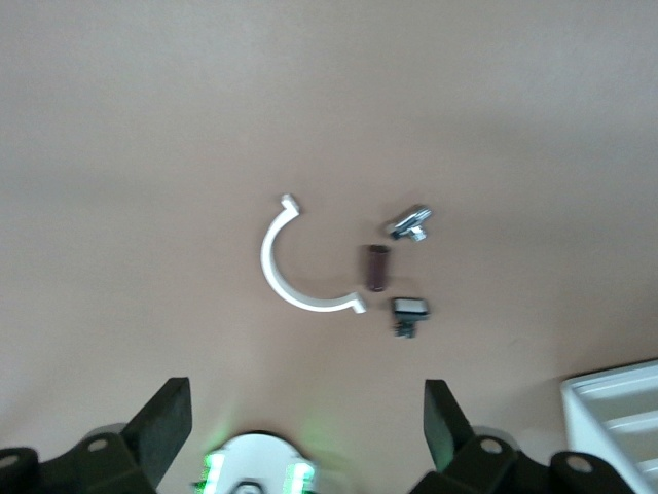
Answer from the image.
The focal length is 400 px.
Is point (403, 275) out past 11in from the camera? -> Yep
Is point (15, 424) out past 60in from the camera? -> Nope
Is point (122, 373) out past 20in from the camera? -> Yep
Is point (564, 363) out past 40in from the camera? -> Nope
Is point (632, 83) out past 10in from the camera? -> Yep
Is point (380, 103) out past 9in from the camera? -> Yep
